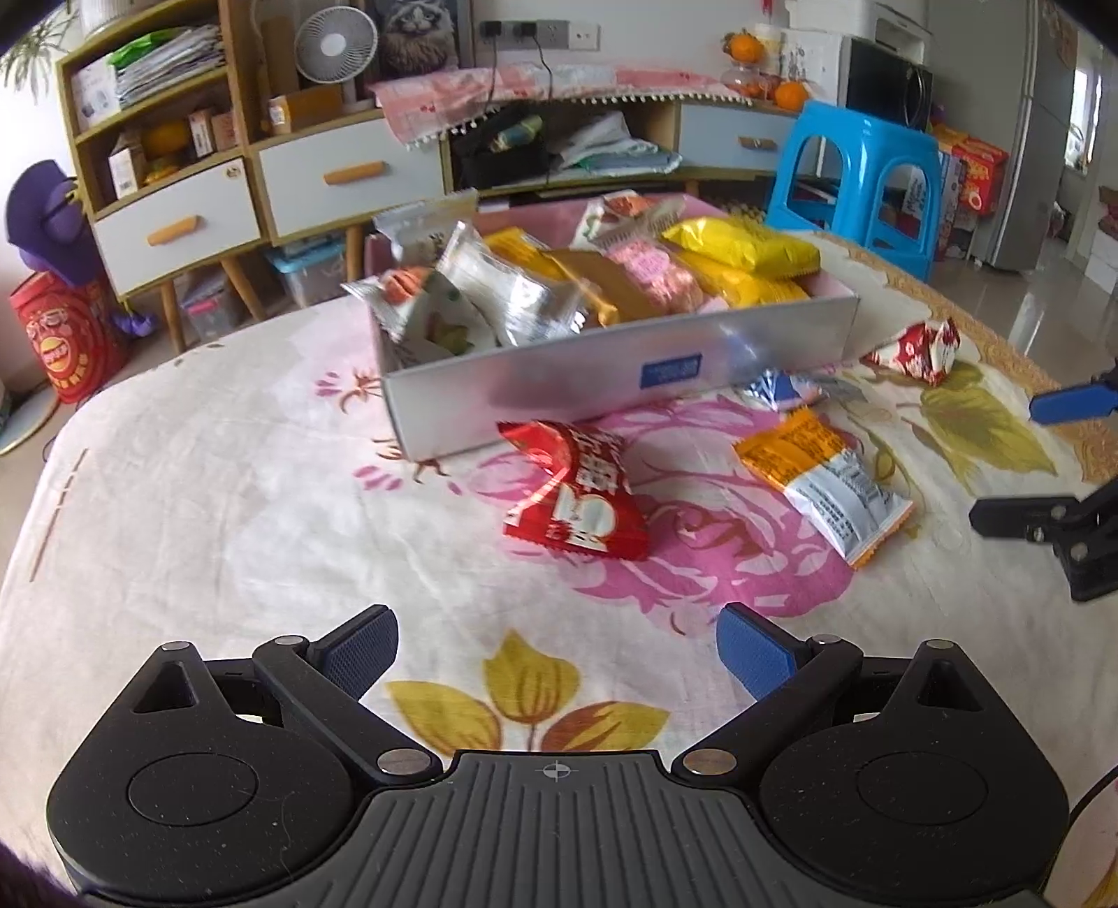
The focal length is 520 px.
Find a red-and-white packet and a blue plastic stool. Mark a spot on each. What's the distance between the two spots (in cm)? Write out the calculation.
Red-and-white packet: pixel (584, 508), depth ≈ 17.6 cm
Blue plastic stool: pixel (871, 146), depth ≈ 76.0 cm
Difference across the image ≈ 94.4 cm
Depth difference = 76.0 − 17.6 = 58.4 cm
Total distance = √(difference across the image² + depth difference²) = √(94.4² + 58.4²) = 111.0 cm
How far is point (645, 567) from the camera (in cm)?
18.4
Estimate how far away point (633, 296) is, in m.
0.252
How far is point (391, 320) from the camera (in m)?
0.198
